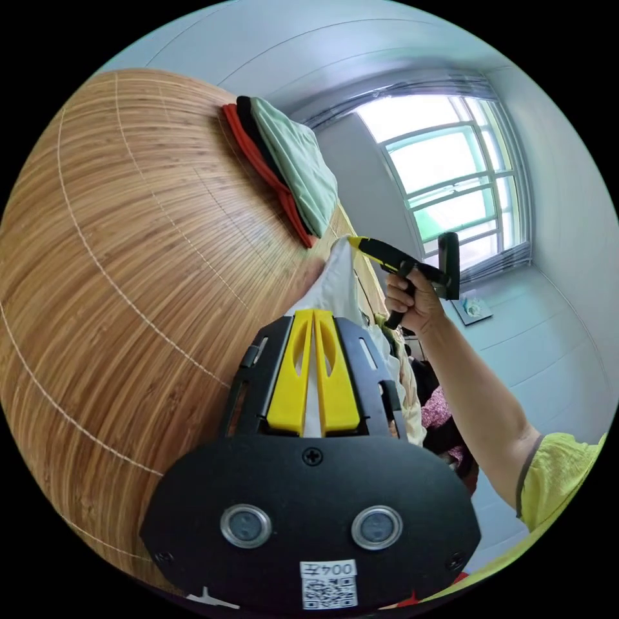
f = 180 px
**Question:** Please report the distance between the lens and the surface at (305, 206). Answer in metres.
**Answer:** I'd say 0.305m.

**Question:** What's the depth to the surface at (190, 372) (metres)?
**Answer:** Looks like 0.101m.

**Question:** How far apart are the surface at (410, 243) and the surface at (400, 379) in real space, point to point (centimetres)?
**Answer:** Estimated: 208.3cm.

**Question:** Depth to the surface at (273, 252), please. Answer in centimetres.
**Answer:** Estimated at 24.0cm.

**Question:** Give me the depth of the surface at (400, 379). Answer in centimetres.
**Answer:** I'd estimate 71.8cm.

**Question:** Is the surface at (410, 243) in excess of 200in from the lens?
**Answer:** Nope.

